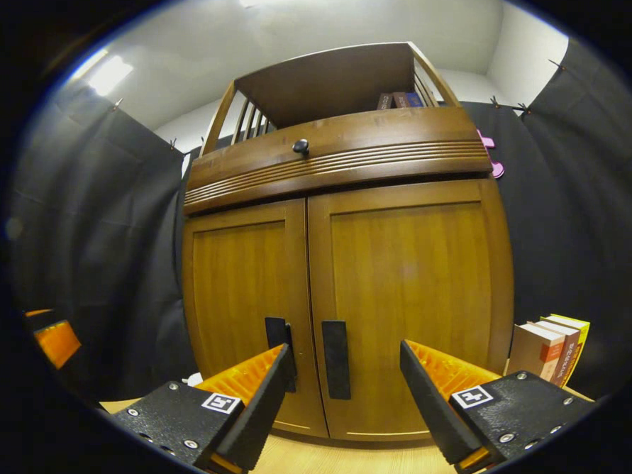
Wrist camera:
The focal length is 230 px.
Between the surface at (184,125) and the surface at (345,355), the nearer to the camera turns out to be the surface at (345,355).
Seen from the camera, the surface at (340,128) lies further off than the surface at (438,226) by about 7.9 cm.
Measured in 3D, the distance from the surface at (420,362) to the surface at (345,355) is 18.0 cm.
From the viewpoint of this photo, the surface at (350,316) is 30.0 cm away.
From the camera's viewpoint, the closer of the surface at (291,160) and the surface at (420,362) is the surface at (420,362).
